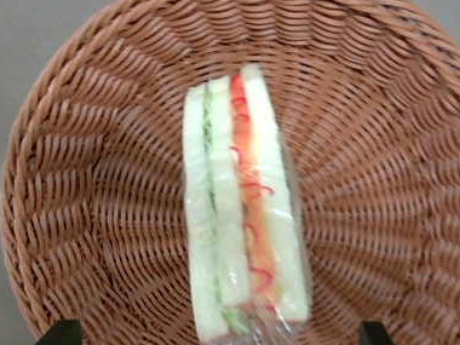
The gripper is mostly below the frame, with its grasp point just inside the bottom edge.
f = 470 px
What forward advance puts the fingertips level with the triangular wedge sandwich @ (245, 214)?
53 mm.
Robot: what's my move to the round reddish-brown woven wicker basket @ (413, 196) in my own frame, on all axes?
111 mm to the right, 18 mm up, 139 mm forward.
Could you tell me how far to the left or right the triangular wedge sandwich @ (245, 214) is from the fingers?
6 mm to the right.
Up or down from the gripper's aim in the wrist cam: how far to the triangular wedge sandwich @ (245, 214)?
28 mm up.
